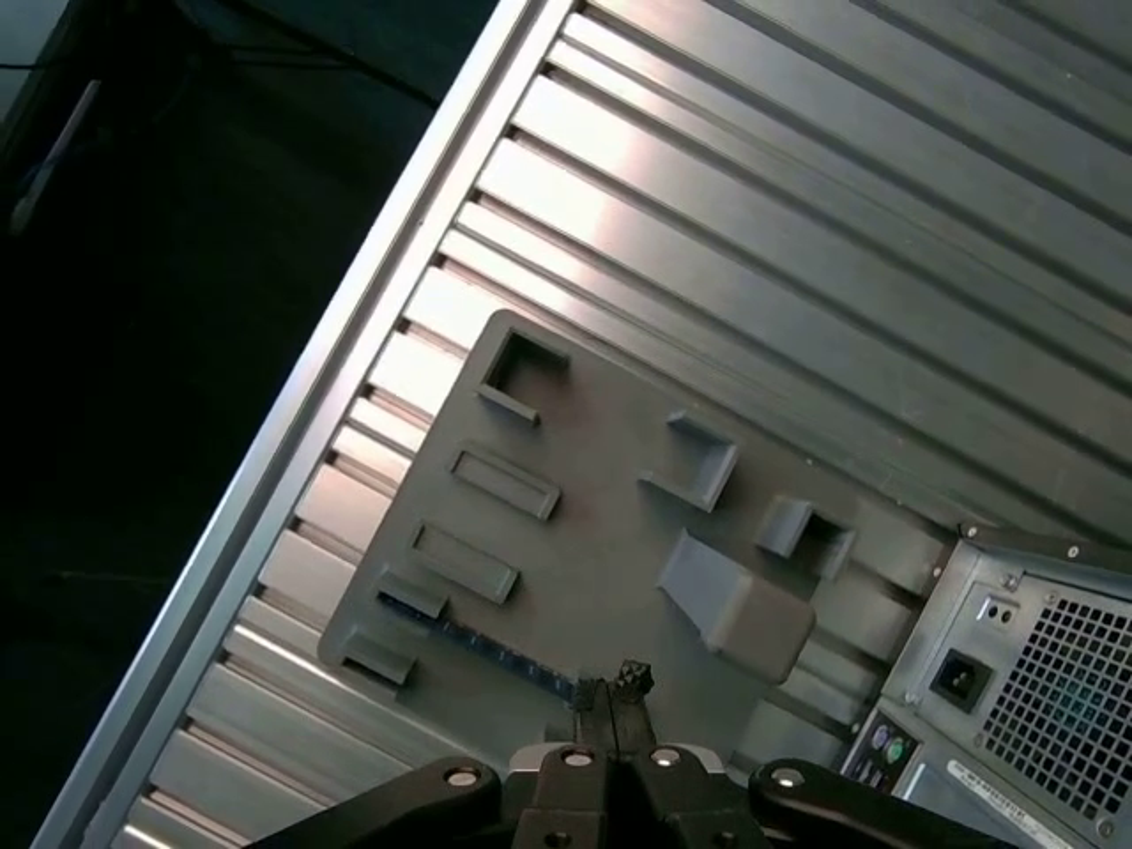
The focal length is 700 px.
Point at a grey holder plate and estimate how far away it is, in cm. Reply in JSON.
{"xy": [575, 485], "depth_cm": 36.4}
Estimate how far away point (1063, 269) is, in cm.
37.5
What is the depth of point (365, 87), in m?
1.202
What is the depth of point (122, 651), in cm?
117.2
